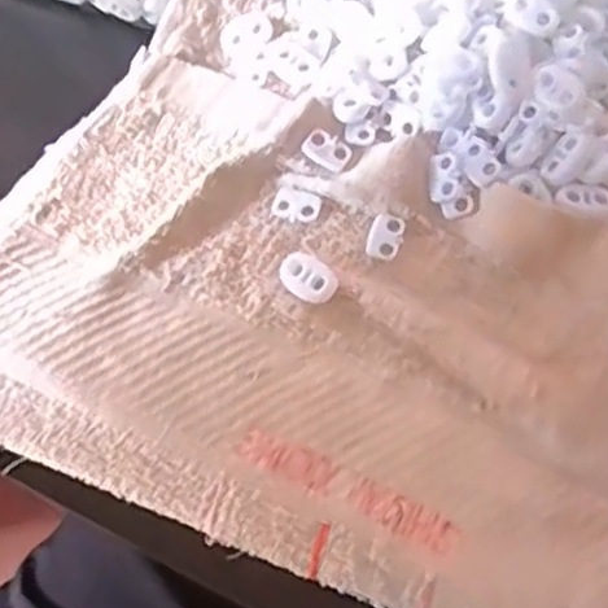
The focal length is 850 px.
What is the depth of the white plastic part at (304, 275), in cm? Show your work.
Opposite edges: (282, 260), (332, 297)
True size ≈ 2.3 cm
Size in pixels = √((332 - 282)² + (297 - 260)²) = 62 px
Distance = focal length × true size / size in pixels = 850 × 2.3 / 62 = 31.5 cm
